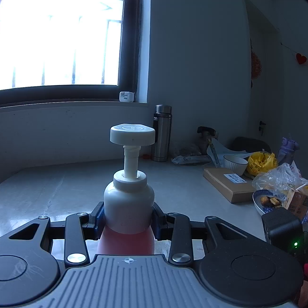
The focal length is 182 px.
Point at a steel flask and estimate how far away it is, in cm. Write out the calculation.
Pixel: (161, 132)
Endpoints: (158, 161), (163, 104)
Apparent size = √((163 - 158)² + (161 - 104)²) = 57 px
Real size ≈ 25.8 cm
Distance = focal length × real size / apparent size = 182 × 25.8 / 57 = 82.4 cm
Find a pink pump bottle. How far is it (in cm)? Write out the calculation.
Pixel: (128, 206)
Endpoints: (105, 189), (153, 190)
Apparent size = √((153 - 105)² + (190 - 189)²) = 48 px
Real size ≈ 3.0 cm
Distance = focal length × real size / apparent size = 182 × 3.0 / 48 = 11.4 cm
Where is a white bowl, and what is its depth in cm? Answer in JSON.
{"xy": [235, 163], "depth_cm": 68.1}
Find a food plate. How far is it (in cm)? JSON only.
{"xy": [267, 202], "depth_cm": 47.8}
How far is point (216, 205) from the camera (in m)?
0.512
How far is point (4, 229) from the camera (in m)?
0.318
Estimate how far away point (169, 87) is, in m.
0.778
